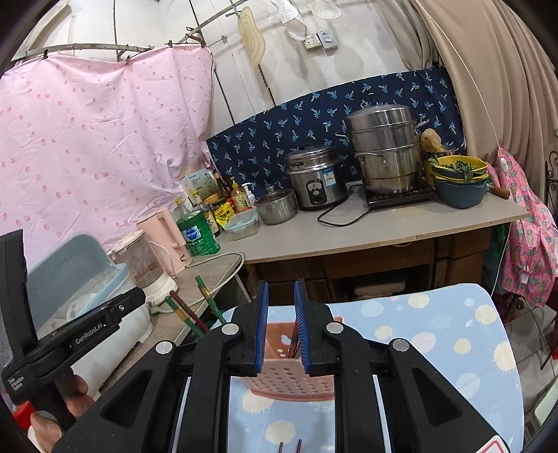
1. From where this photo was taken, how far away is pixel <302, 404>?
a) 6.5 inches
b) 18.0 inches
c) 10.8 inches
c
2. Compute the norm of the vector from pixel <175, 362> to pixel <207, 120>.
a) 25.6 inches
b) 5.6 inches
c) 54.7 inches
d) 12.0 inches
c
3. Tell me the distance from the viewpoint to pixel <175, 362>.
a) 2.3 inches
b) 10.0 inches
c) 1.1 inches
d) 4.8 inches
a
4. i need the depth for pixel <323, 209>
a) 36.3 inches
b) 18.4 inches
a
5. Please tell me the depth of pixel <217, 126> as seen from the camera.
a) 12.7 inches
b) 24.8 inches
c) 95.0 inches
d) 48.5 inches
d
